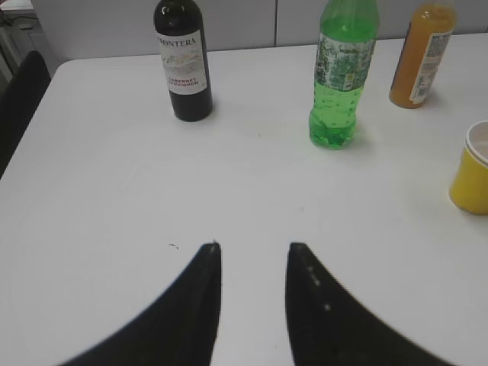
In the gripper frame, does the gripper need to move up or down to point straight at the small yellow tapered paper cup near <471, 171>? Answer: In the tool frame, pointing straight at the small yellow tapered paper cup near <471, 171> requires the gripper to move down.
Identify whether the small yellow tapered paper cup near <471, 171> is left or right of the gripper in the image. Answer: The answer is right.
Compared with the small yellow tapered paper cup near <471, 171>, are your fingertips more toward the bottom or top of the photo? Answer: The fingertips are closer to the bottom edge than the small yellow tapered paper cup near <471, 171>.
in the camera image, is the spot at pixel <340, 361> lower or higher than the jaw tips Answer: In the camera image, the spot at pixel <340, 361> appears lower than the jaw tips.
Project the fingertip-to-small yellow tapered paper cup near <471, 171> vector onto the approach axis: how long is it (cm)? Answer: The small yellow tapered paper cup near <471, 171> is 27.2 centimetres ahead.
